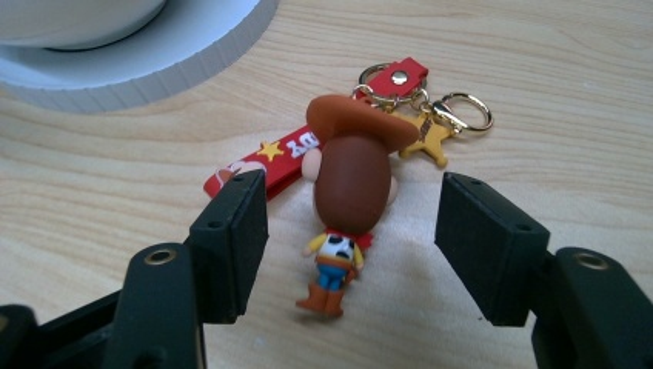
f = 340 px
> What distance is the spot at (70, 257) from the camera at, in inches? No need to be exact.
5 inches
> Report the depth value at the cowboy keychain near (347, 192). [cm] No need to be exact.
10 centimeters
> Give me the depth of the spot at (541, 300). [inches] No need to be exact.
3 inches
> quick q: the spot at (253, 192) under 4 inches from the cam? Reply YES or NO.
YES
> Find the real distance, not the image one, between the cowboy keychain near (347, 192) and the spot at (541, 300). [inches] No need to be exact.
2 inches
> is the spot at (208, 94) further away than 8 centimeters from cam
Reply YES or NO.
YES
